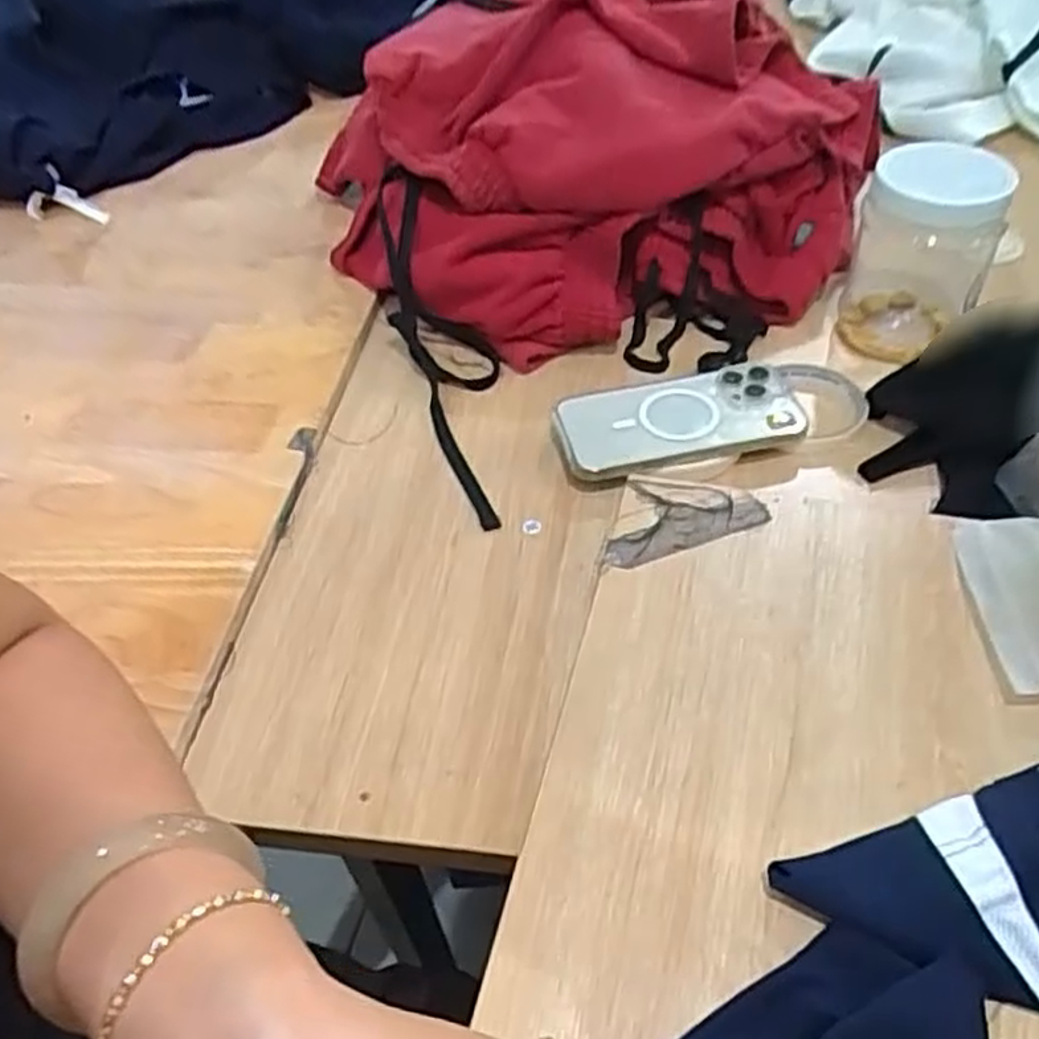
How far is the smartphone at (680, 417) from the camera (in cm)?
61.7
